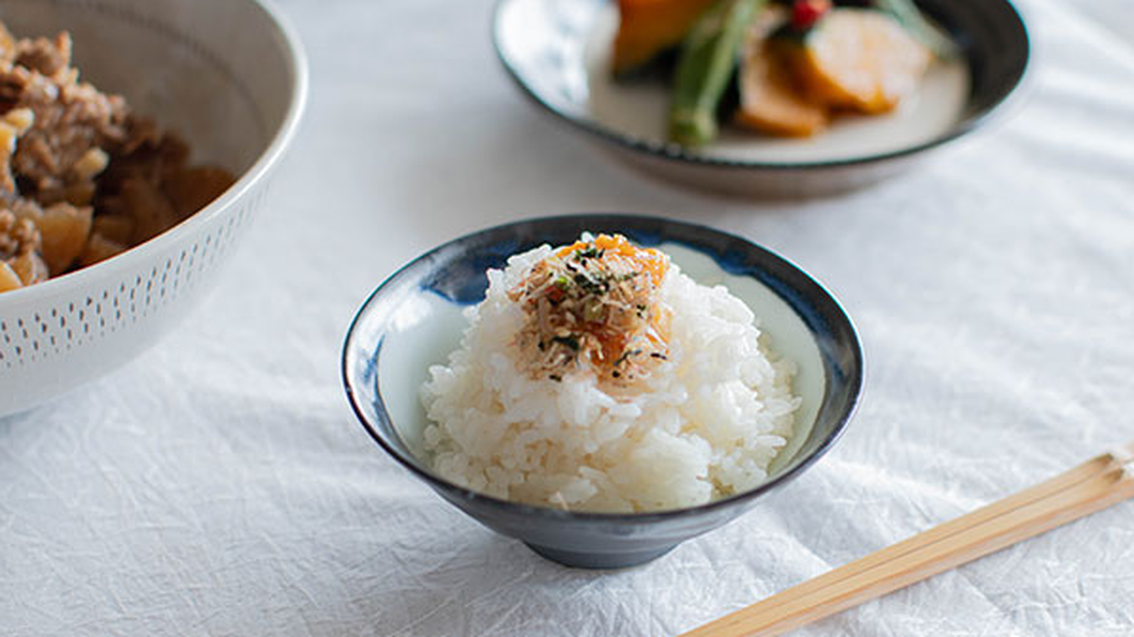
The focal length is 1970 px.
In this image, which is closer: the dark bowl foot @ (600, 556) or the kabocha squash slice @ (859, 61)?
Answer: dark bowl foot
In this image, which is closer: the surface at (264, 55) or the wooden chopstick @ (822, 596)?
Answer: wooden chopstick @ (822, 596)
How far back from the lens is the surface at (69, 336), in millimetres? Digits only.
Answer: 431
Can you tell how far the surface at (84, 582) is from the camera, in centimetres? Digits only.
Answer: 43.2
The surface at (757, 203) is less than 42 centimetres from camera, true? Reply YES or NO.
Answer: NO
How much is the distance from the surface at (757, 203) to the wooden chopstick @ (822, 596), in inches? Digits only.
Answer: 6.1
